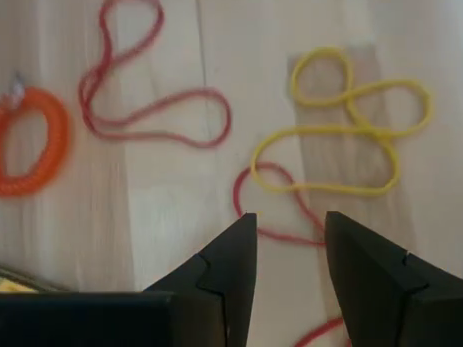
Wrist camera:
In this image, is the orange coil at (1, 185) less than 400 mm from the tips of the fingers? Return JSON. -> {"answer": true}
